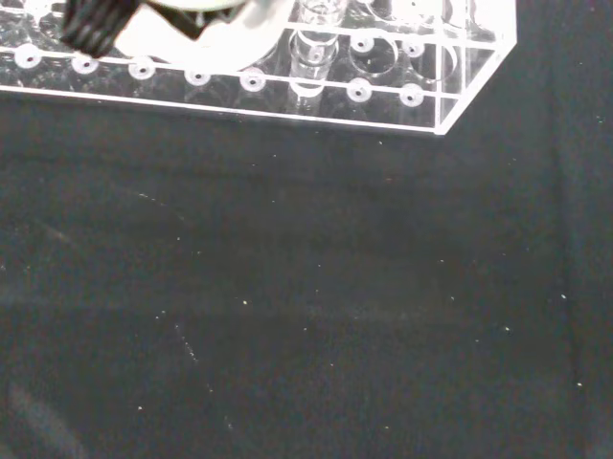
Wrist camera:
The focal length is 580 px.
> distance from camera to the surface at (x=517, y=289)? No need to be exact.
Around 25 centimetres.
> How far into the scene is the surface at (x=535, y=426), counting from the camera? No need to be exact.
Around 24 centimetres.
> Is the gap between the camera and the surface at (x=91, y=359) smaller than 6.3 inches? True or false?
False.
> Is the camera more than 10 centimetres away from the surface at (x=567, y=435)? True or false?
True.
